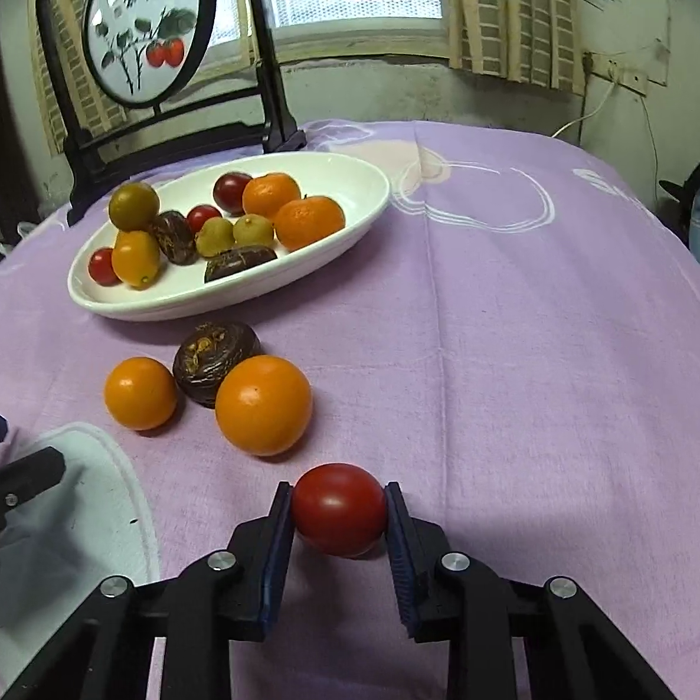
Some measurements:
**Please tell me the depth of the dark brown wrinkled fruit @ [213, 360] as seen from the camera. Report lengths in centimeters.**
Measured from the camera, the dark brown wrinkled fruit @ [213, 360] is 15.1 cm away.

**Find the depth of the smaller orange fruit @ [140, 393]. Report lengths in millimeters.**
The smaller orange fruit @ [140, 393] sits 142 mm from the camera.

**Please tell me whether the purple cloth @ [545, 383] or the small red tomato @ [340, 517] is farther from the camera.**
In terms of distance to the camera, between the purple cloth @ [545, 383] and the small red tomato @ [340, 517] the larger belongs to the purple cloth.

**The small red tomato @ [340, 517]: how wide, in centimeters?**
A gripper closing on the small red tomato @ [340, 517] needs an opening of about 2.9 cm.

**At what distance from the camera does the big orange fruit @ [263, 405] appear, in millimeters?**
The range from the camera to the big orange fruit @ [263, 405] is 126 mm.

